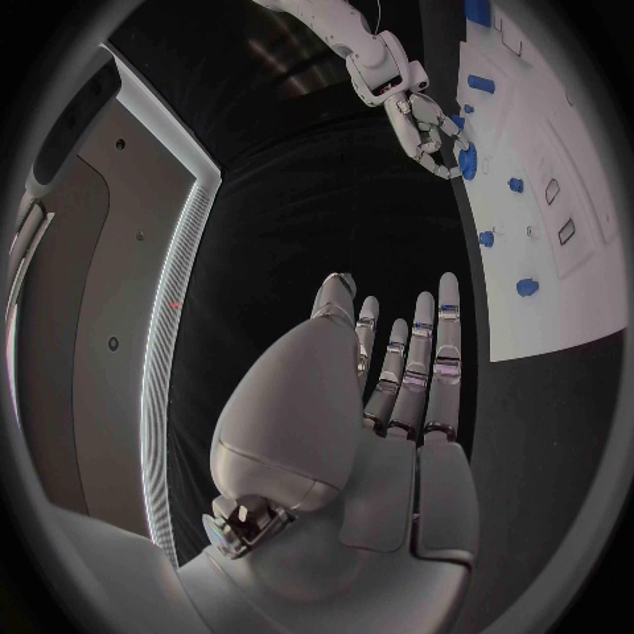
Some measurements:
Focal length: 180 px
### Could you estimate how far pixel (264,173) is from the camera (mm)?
1005 mm

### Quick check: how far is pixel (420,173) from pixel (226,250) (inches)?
42.0 in

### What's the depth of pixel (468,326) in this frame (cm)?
44.5 cm

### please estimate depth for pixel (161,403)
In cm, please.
94.7 cm

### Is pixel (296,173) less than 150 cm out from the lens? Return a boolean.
true

